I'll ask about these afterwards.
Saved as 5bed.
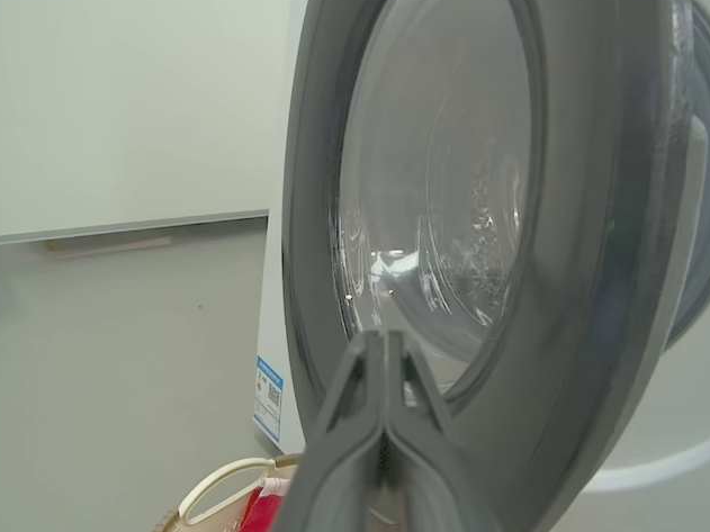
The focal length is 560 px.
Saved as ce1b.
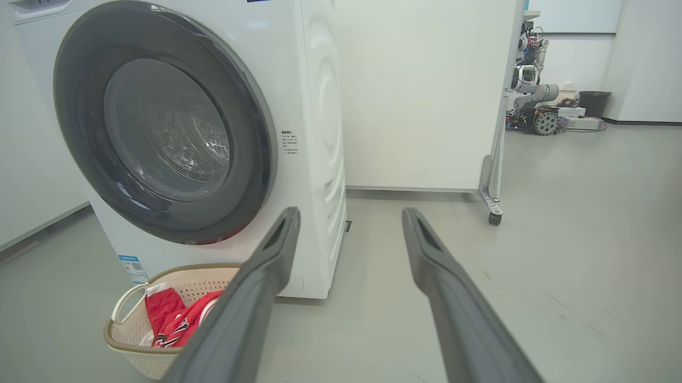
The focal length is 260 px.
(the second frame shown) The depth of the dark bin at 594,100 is 237cm.
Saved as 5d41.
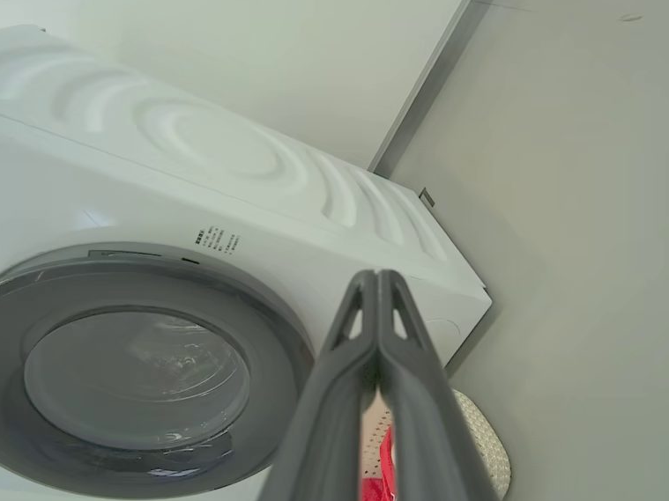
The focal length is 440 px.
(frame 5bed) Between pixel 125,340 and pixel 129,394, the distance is 19cm.
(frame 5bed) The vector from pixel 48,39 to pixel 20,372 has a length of 58cm.
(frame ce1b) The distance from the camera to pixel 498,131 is 100cm.
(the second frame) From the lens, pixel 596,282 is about 64cm away.
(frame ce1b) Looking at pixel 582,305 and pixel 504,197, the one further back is pixel 504,197.
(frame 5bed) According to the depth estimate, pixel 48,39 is 101cm from the camera.
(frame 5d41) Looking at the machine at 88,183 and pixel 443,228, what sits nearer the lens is the machine at 88,183.
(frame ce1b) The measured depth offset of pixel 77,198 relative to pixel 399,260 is 31cm.
